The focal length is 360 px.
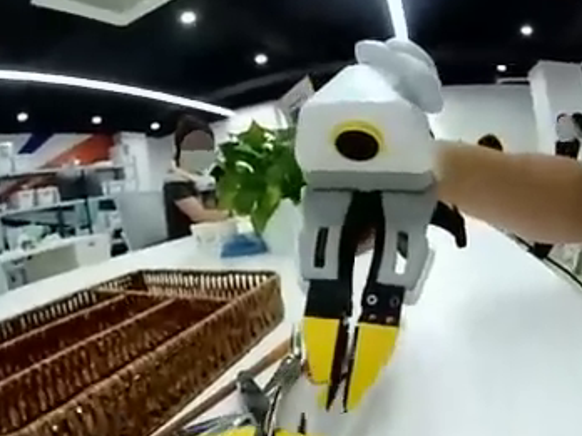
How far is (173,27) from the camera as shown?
2.962 m

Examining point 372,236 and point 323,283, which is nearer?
point 323,283

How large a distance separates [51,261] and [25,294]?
94.50 inches

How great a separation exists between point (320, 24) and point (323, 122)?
3.786 metres

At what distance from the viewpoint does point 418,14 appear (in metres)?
3.040

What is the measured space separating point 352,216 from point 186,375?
0.532 ft

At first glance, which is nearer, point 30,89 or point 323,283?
point 323,283

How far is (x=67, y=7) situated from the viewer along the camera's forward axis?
6.107 ft

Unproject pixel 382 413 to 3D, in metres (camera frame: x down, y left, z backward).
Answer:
(0.123, -0.061, -0.196)

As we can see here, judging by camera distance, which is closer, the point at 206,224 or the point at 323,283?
the point at 323,283

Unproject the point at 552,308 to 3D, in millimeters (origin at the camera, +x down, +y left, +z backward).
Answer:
(90, -300, -310)

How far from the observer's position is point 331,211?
0.214 metres

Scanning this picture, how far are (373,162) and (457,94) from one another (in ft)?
16.819

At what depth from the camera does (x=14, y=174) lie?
344.6 cm

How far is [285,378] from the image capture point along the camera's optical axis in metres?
0.245

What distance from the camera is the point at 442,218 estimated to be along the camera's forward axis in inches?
8.35

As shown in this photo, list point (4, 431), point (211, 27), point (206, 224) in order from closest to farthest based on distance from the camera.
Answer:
point (4, 431), point (206, 224), point (211, 27)

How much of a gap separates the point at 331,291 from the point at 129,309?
29.4cm

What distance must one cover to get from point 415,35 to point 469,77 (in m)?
1.284

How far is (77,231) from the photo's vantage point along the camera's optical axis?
351.9 centimetres

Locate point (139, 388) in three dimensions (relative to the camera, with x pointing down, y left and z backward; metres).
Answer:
(0.105, 0.094, -0.187)

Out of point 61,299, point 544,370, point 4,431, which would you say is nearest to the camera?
point 4,431

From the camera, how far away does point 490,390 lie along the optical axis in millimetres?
196
